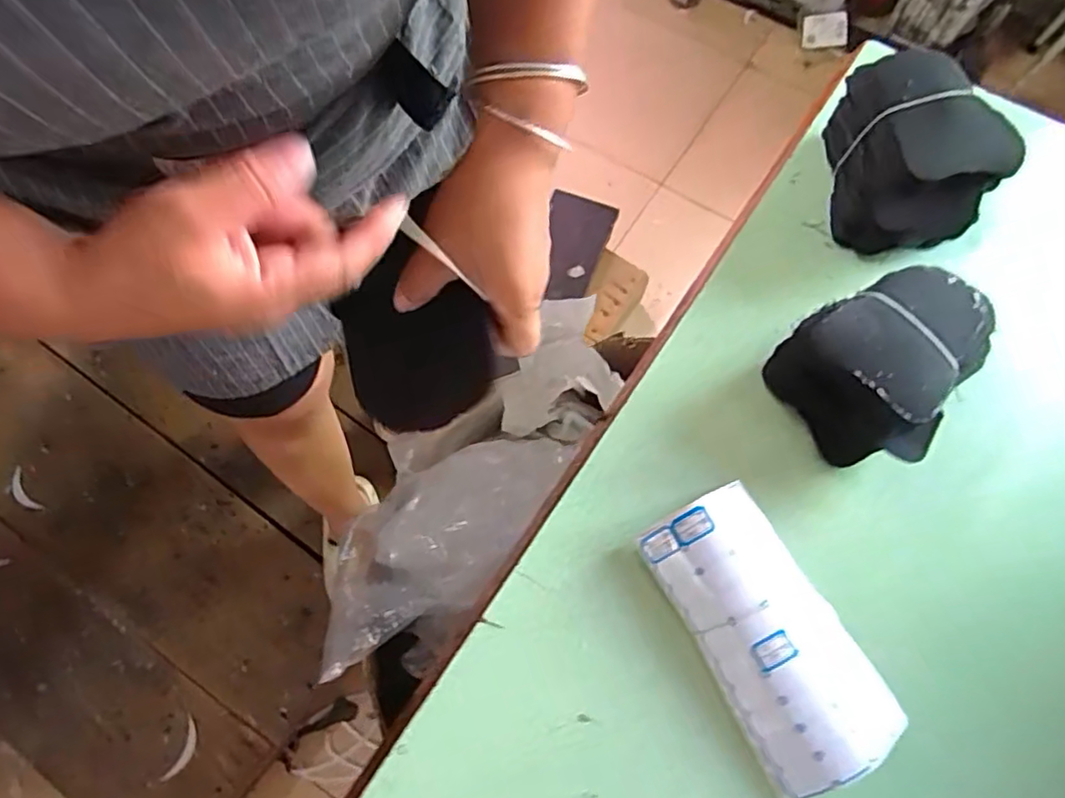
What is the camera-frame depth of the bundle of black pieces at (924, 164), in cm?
53.9
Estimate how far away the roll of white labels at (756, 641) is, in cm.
43.8
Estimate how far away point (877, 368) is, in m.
0.454
